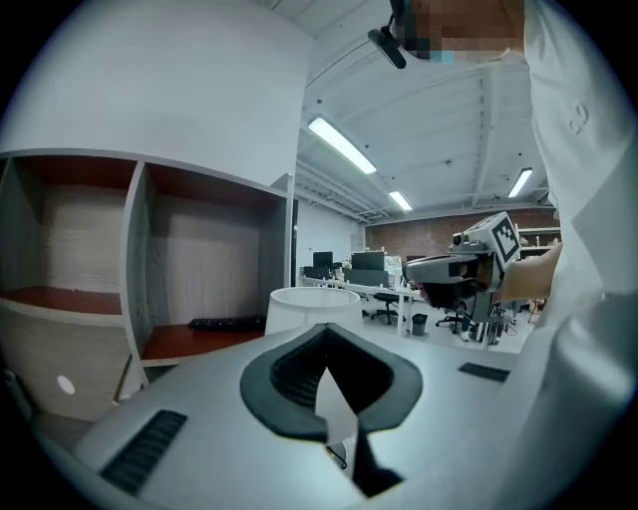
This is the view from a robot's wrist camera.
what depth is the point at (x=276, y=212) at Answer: Around 0.323 metres
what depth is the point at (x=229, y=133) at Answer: Around 0.311 metres
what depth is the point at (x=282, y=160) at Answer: Around 0.438 metres
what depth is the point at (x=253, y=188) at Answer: Around 0.256 metres
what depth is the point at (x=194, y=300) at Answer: Around 0.273 metres
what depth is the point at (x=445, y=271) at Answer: Around 0.161 metres
